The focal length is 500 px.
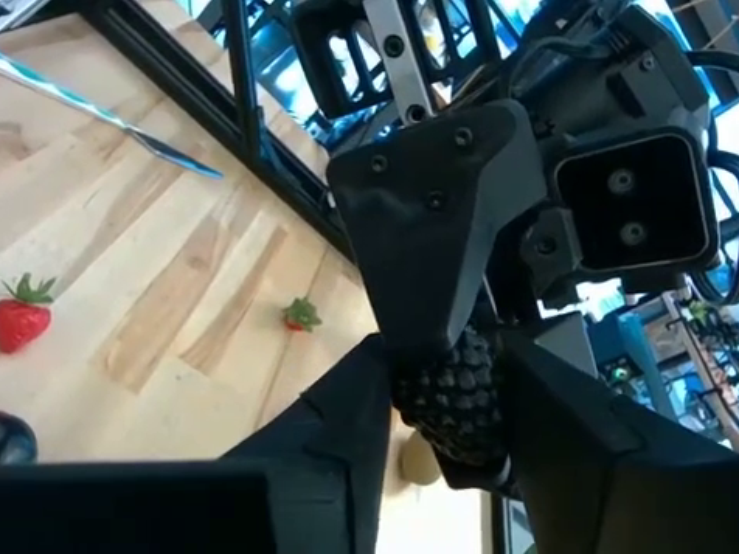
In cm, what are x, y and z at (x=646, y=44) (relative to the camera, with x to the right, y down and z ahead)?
(10.9, -9.2, 19.0)

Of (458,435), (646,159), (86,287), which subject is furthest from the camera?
(86,287)

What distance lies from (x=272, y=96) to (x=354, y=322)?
13.81 inches

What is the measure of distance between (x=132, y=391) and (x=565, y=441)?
387 mm

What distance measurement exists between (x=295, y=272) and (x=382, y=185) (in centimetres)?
47.2

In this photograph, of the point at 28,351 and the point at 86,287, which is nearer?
the point at 28,351

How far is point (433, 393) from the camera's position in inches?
3.66

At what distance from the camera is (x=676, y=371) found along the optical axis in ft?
10.761

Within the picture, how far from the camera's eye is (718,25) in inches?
141.06

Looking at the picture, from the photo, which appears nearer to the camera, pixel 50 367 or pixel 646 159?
pixel 646 159

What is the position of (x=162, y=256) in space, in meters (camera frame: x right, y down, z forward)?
(-0.187, -0.018, 0.474)

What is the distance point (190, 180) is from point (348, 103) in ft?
1.419

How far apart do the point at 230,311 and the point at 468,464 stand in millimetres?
430

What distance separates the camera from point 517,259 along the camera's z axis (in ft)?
0.551

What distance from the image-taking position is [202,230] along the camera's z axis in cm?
52.9

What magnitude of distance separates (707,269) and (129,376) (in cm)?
38.4

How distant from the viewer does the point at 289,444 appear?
0.063m

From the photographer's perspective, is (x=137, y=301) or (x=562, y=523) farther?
(x=137, y=301)

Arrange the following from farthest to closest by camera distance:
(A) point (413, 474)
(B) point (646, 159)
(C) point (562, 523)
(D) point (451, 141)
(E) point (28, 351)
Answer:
(A) point (413, 474) → (E) point (28, 351) → (B) point (646, 159) → (D) point (451, 141) → (C) point (562, 523)

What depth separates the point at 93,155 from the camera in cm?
47.7

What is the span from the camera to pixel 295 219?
0.658 meters

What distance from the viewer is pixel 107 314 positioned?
0.408 meters

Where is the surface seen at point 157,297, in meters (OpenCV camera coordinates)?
(-0.181, 0.017, 0.449)
